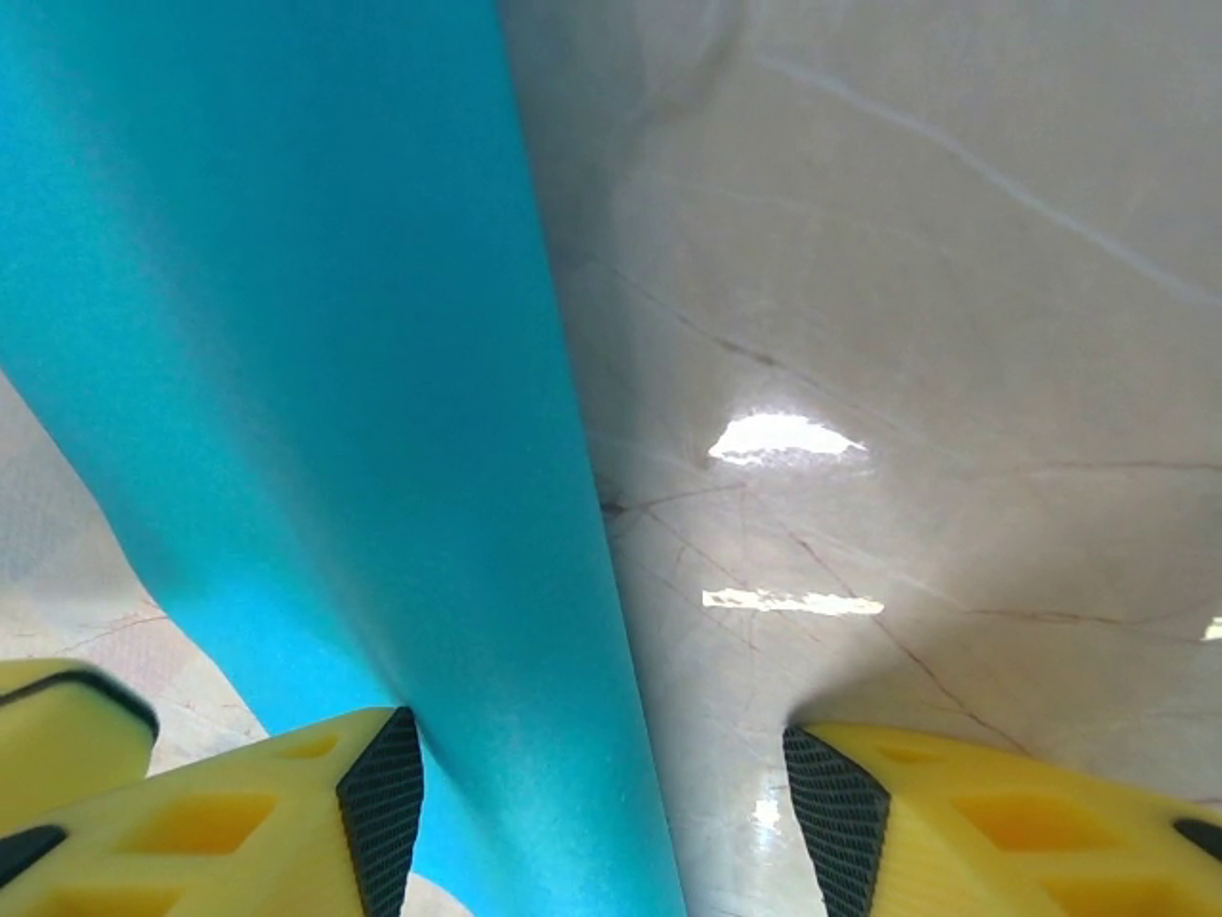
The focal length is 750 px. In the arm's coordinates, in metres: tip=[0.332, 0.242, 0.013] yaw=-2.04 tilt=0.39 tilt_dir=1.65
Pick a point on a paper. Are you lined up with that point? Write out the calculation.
Paper: pixel (287, 344)
Spot straight below the gripper: (613, 744)
Gap right in the image: about -0.027 m
Gap up in the image: about 0.055 m
Image right, in the arm's axes = (cos(yaw), sin(yaw)) = (cos(-2.04), sin(-2.04)) = (-0.452, -0.892)
Image up, in the arm's axes = (-sin(yaw), cos(yaw)) = (0.892, -0.452)
Move = gap right * image right + gap up * image up = -0.027 * (-0.452, -0.892) + 0.055 * (0.892, -0.452) = (0.061, -0.001) m
New position = tip + move = (0.332, 0.242) + (0.061, -0.001) = (0.393, 0.241) m
Distance to move = sqrt(0.061^2 + (-0.001)^2) = 0.061 m
Lined up (within 0.02 m)? 0.061 >= 0.02, so no
